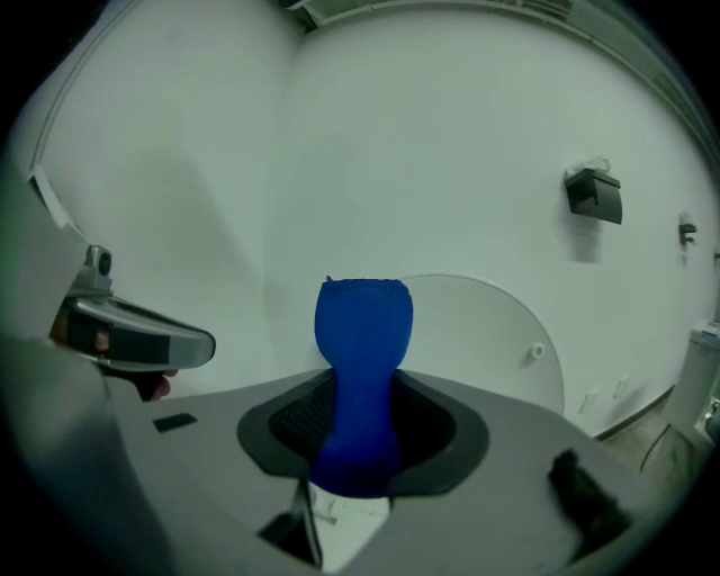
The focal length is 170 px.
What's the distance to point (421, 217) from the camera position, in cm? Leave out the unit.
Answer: 41.6
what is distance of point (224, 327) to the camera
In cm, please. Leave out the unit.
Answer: 44.5
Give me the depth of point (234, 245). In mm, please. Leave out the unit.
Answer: 482
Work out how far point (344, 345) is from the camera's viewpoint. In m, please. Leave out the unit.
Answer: 0.097
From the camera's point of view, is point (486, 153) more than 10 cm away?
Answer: Yes.
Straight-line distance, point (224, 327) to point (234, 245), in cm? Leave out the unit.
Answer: 27.2
